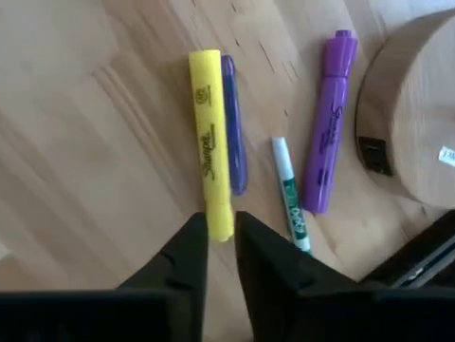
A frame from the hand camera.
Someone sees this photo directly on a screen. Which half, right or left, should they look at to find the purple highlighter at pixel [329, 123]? Right.
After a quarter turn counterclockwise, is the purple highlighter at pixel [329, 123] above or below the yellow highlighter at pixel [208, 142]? Above.
